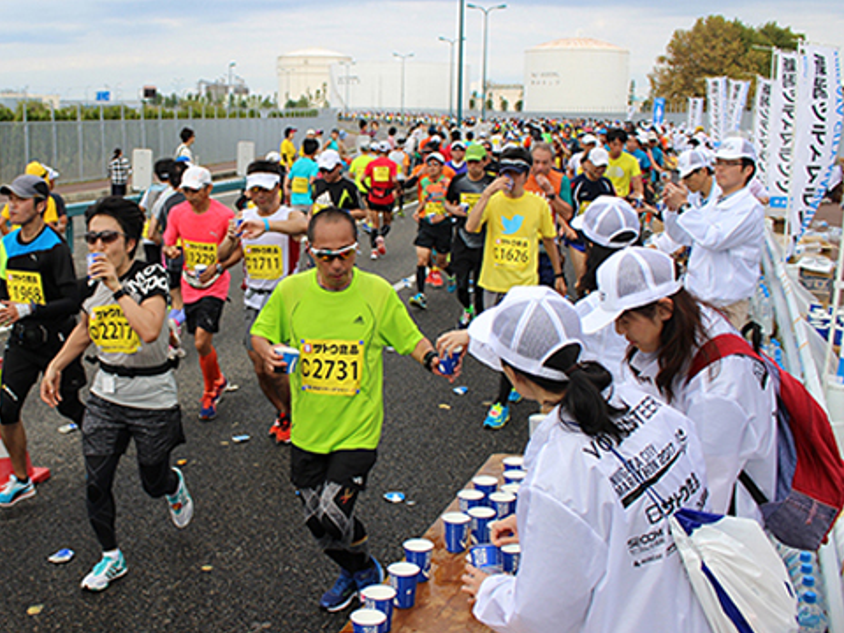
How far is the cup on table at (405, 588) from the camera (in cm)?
352.0
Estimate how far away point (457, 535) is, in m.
3.957
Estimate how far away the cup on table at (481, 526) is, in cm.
385.7
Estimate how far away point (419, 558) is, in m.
3.689
